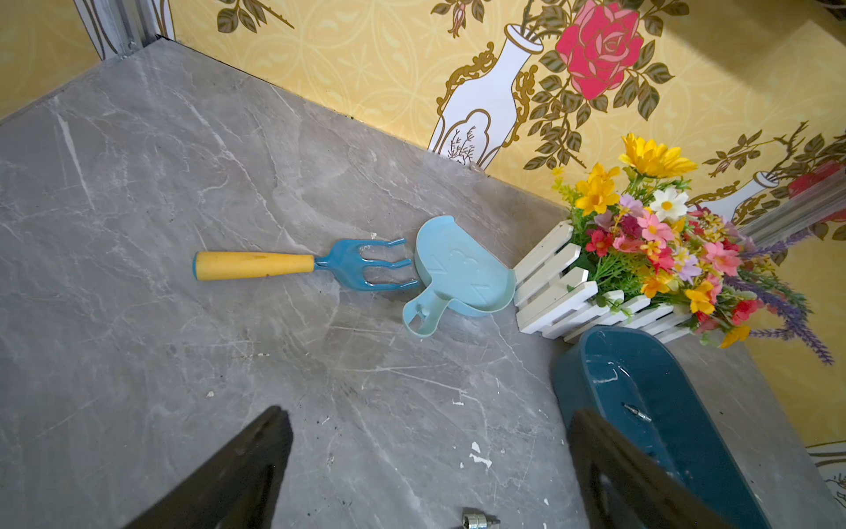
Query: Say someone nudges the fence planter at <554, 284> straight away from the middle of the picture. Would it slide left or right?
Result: Right
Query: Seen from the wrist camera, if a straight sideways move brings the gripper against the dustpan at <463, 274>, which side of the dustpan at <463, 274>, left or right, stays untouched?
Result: Right
